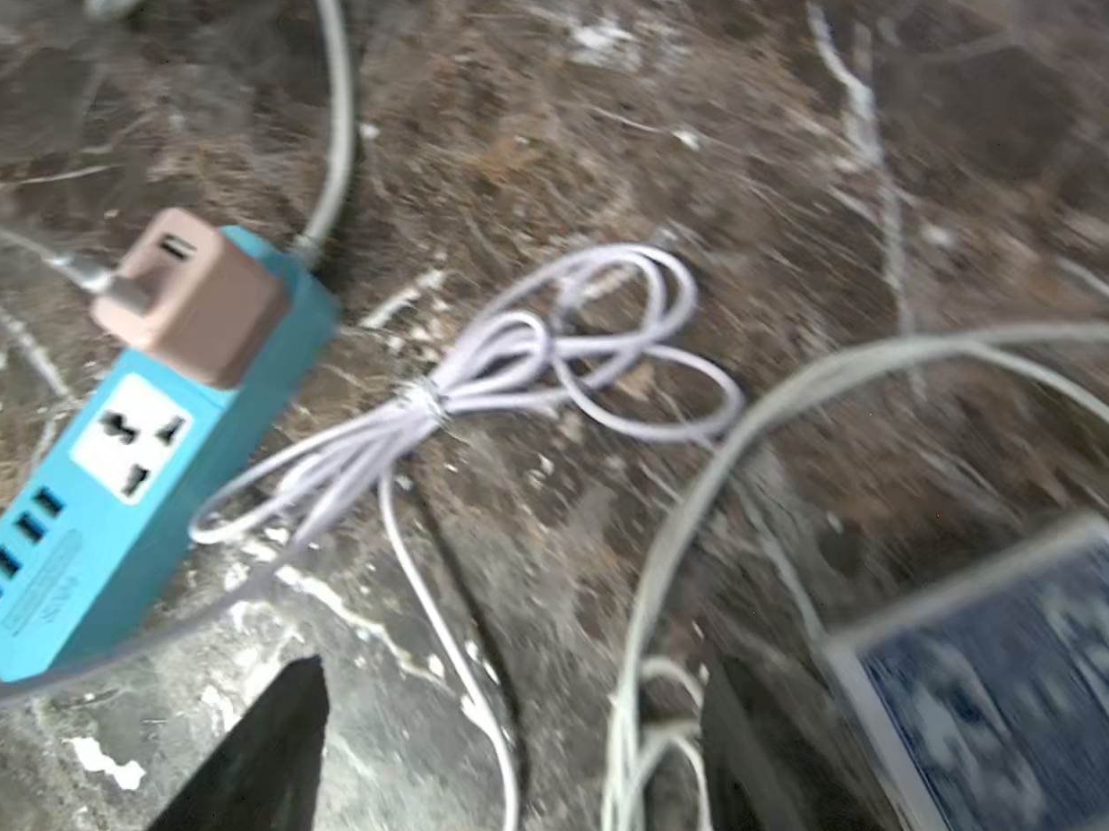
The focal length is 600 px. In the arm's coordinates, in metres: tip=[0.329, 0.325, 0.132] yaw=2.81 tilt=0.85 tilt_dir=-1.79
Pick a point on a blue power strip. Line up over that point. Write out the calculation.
Blue power strip: at (61, 582)
Where the gripper would land: (549, 644)
Offset right in the image ≈ -0.160 m
Offset up in the image ≈ 0.016 m
Image right, in the arm's axes = (cos(yaw), sin(yaw)) = (cos(2.81), sin(2.81)) = (-0.946, 0.326)
Image up, in the arm's axes = (-sin(yaw), cos(yaw)) = (-0.326, -0.946)
Move = offset right × image right + offset up × image up = -0.160 × (-0.946, 0.326) + 0.016 × (-0.326, -0.946) = (0.146, -0.067) m
Target = tip + move = (0.329, 0.325) + (0.146, -0.067) = (0.475, 0.258) m
Distance to move = √(0.146² + (-0.067)²) = 0.161 m
Lined up before the move (within 0.02 m)? 0.161 ≥ 0.02, so no
